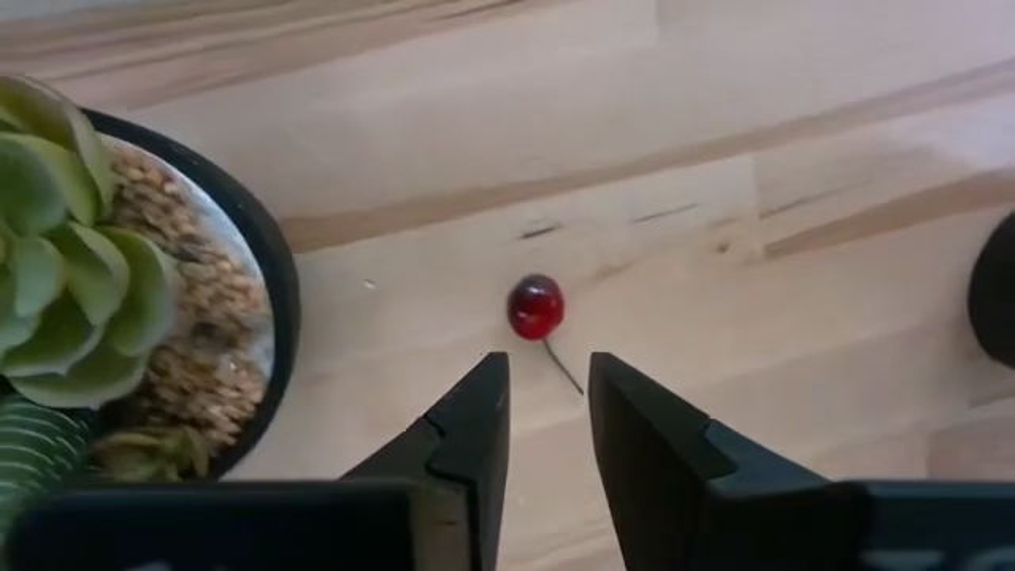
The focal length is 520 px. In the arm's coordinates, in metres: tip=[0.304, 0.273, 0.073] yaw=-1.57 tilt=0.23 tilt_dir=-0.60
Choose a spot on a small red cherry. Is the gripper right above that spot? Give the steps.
Small red cherry: at (533, 306)
Going straight down, the gripper lands at: (512, 310)
Error right in the image: about 0.007 m
Error up in the image: about 0.002 m
Image right, in the arm's axes = (cos(yaw), sin(yaw)) = (cos(-1.57), sin(-1.57)) = (0.001, -1.000)
Image up, in the arm's axes = (-sin(yaw), cos(yaw)) = (1.000, 0.001)
Move = error right * image right + error up * image up = 0.007 * (0.001, -1.000) + 0.002 * (1.000, 0.001) = (0.002, -0.007) m
Target = tip + move = (0.304, 0.273) + (0.002, -0.007) = (0.306, 0.266) m
Distance to move = sqrt(0.002^2 + (-0.007)^2) = 0.007 m
Lined up (within 0.02 m)? 0.007 < 0.02, so yes
